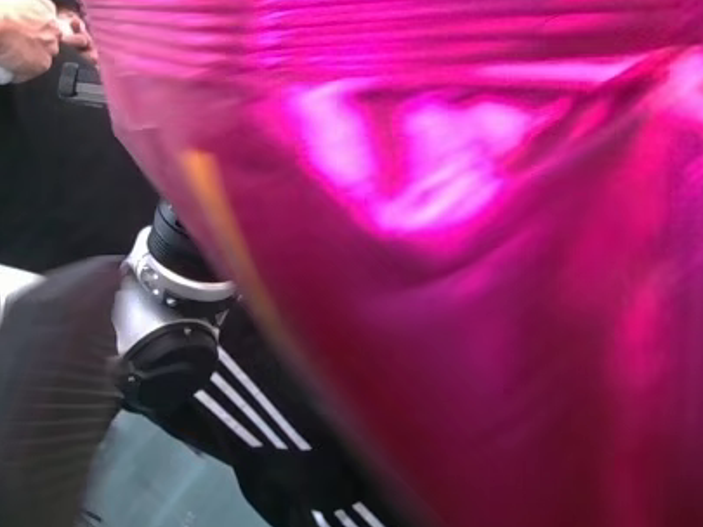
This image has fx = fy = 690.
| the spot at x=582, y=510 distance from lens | 87 mm |
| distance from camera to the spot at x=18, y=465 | 64 mm |
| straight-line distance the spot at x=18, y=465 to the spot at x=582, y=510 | 65 mm |
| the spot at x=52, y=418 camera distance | 72 mm |
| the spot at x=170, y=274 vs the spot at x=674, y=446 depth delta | 296 mm |
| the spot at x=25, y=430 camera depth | 67 mm |
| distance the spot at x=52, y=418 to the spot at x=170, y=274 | 315 mm |
